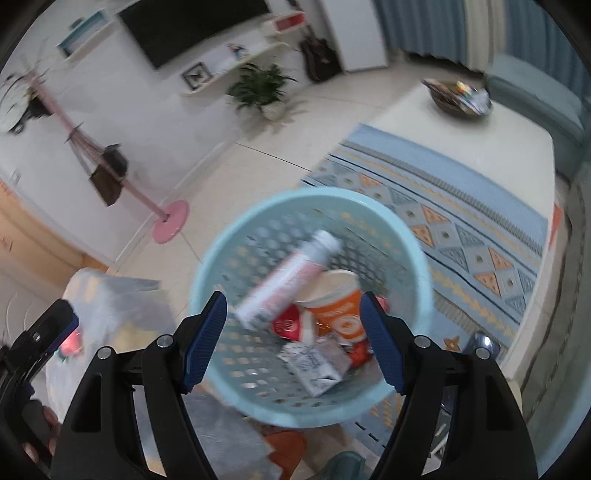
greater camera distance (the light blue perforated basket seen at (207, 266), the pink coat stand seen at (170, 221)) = pink coat stand
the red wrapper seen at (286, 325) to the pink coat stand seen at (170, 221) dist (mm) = 1438
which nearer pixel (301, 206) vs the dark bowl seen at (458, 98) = pixel (301, 206)
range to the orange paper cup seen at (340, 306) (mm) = 282
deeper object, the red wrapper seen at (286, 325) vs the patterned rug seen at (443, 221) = patterned rug
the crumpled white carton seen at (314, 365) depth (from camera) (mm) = 225
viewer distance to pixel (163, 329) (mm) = 209
